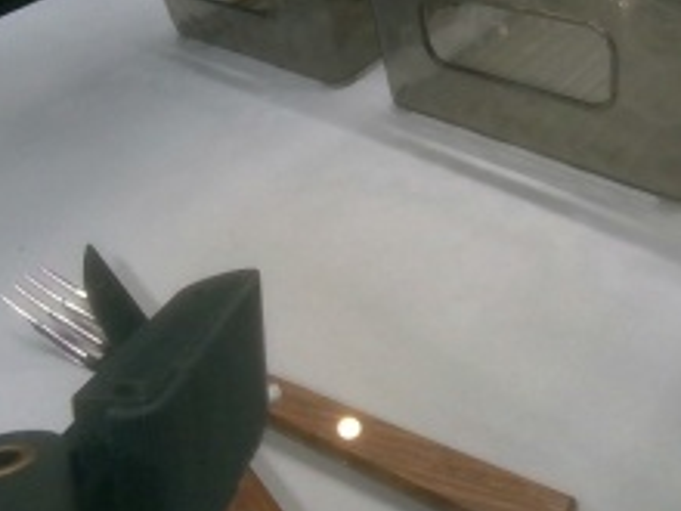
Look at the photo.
**Question:** For this image, determine the depth of the brown wooden handle seen at column 425, row 466.
**Answer:** 17.0 cm

**Question:** For this image, determine the depth of the spot at column 147, row 26.
**Answer:** 44.4 cm

**Question:** For this image, determine the depth of the spot at column 552, row 295.
**Answer:** 21.3 cm

**Question:** For this image, determine the depth of the spot at column 568, row 376.
**Answer:** 19.0 cm

**Question:** For this image, determine the depth of the spot at column 465, row 131.
**Answer:** 28.7 cm

**Question:** For this image, determine the depth of the spot at column 679, row 326.
**Answer:** 19.2 cm

